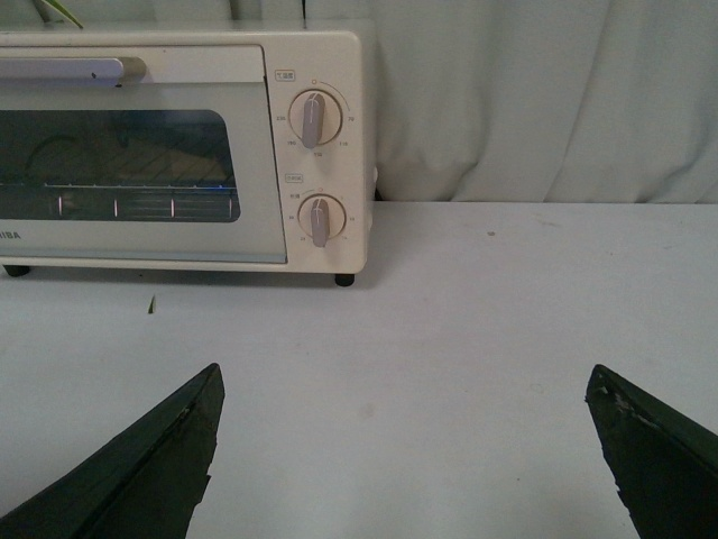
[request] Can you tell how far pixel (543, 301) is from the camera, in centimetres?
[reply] around 40.4 centimetres
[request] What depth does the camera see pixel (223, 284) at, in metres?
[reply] around 0.425 metres
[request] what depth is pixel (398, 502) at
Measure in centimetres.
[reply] around 23.9 centimetres
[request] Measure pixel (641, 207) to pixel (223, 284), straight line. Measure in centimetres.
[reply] around 53.4 centimetres
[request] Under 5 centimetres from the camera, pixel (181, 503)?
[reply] no
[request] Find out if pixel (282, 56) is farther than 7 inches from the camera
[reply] yes
